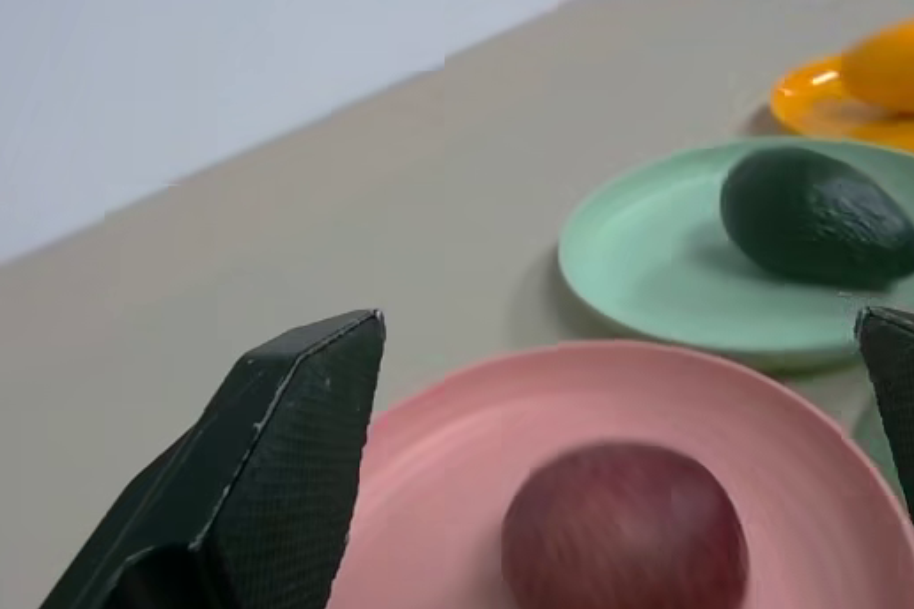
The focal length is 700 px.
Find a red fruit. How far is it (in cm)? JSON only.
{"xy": [624, 555], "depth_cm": 16.5}
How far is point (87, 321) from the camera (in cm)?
40.1
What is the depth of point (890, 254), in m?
0.281
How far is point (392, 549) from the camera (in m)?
0.220
